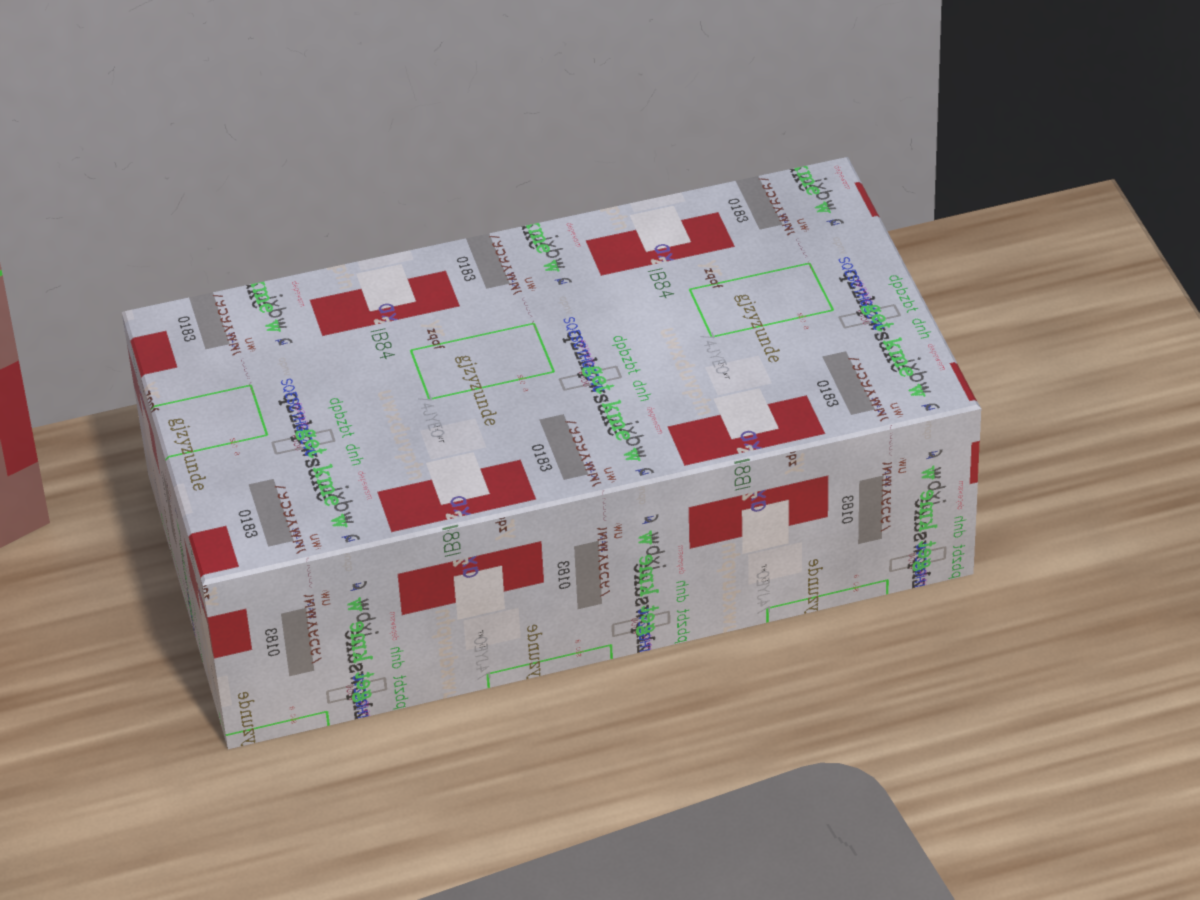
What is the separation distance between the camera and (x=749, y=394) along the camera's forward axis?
880mm

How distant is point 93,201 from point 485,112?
0.393ft

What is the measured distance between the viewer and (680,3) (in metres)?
1.14

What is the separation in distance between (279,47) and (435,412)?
25.3 cm

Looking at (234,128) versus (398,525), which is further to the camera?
(234,128)

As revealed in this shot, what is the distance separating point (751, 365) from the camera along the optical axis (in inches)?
34.93

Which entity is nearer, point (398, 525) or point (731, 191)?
point (398, 525)

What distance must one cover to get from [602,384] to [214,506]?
0.312ft

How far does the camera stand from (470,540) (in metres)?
0.86

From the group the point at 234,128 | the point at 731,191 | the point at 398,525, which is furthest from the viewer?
the point at 234,128

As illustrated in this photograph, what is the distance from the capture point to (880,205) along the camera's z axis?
1215mm

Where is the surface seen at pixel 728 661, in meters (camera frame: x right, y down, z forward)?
(0.030, 0.050, 0.897)

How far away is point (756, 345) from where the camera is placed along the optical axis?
89.2 cm

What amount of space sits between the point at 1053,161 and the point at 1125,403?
1.47 meters

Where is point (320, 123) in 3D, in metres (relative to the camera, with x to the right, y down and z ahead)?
(-0.083, -0.096, 1.125)

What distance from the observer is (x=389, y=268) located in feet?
3.01

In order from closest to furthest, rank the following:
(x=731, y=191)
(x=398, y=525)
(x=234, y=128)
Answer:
(x=398, y=525)
(x=731, y=191)
(x=234, y=128)

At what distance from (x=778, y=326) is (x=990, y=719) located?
0.343 ft

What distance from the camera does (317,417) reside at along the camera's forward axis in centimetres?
88.0

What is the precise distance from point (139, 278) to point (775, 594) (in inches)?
12.45

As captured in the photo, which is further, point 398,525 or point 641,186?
point 641,186

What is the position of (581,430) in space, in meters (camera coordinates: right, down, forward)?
(-0.004, -0.004, 0.874)

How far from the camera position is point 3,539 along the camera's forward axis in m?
0.93
